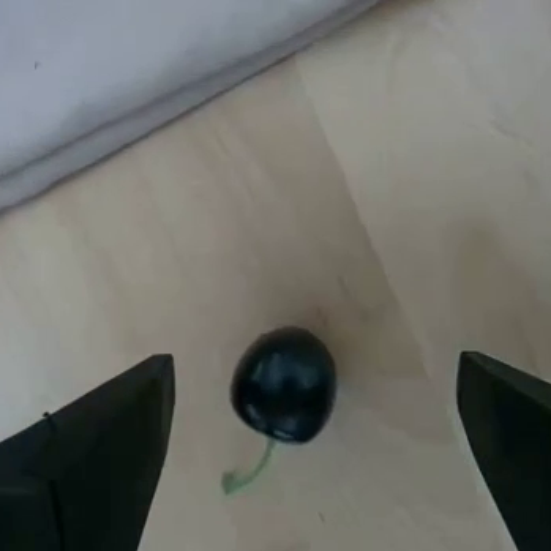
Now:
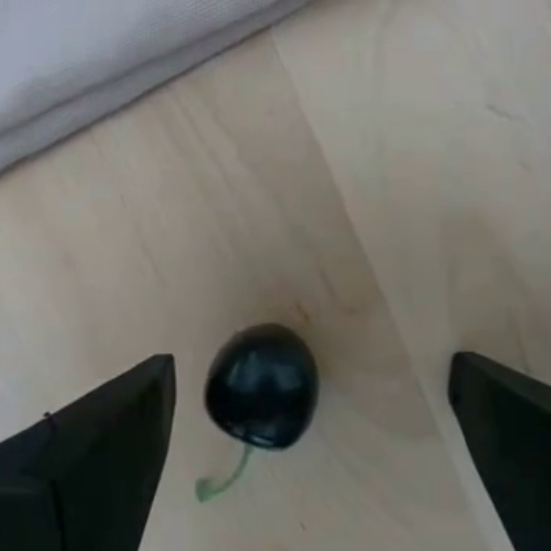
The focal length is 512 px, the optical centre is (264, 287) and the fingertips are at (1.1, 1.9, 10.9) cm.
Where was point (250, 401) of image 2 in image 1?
[272, 399]
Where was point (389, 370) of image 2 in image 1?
[401, 370]
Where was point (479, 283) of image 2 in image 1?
[485, 289]
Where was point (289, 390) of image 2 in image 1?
[309, 389]
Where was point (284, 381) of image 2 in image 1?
[305, 380]
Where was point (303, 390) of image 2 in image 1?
[322, 388]
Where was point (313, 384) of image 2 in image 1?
[331, 383]
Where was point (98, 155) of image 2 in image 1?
[142, 173]
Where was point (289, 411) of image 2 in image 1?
[308, 407]
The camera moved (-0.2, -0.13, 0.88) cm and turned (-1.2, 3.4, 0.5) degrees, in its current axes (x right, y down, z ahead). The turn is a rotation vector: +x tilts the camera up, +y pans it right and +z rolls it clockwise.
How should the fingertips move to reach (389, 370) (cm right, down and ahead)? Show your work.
Match in image 1: (401, 370)
Lens distortion: small
Corrected for the turn = (401, 370) rotated by (1.2, -3.4, -0.5) degrees = (369, 357)
Parallax in x = 369 − 389 = -20 px
Pixels from centre = 369 − 264 = 105 px
Depth = (focal length × move right − pixels from centre × move ahead) / parallax = (512 × (-0.2) − 105 × 0.88) / (-20) = (-102.4 − 92.4) / (-20) = -194.8 / (-20) = 9.7 cm
Right of the camera = (x − centre x) × depth / focal length = (389 − 264) × 9.7 / 512 = 2.4 cm
Down from the camera = (y − centre y) × depth / focal length = (370 − 287) × 9.7 / 512 = 1.6 cm
Offset = (right, down, depth) − fingertips = (2.4, 1.6, 9.7) − (1.1, 1.9, 10.9) = (1.3, -0.3, -1.2) cm
Would closing now pinch that exact spot? yes
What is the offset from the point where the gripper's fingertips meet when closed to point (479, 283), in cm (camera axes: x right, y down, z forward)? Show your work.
Match in image 1: (485, 289)
Lens distortion: small
Corrected for the turn = (485, 289) rotated by (1.2, -3.4, -0.5) degrees = (450, 277)
Parallax in x = 450 − 479 = -29 px
Pixels from centre = 450 − 264 = 186 px
Depth = (focal length × move right − pixels from centre × move ahead) / parallax = (512 × (-0.2) − 186 × 0.88) / (-29) = (-102.4 − 163.68) / (-29) = -266.08 / (-29) = 9.2 cm
Right of the camera = (x − centre x) × depth / focal length = (479 − 264) × 9.2 / 512 = 3.9 cm
Down from the camera = (y − centre y) × depth / focal length = (283 − 287) × 9.2 / 512 = -0.1 cm
Offset = (right, down, depth) − fingertips = (3.9, -0.1, 9.2) − (1.1, 1.9, 10.9) = (2.8, -2.0, -1.7) cm
Would closing now pinch that exact spot? no
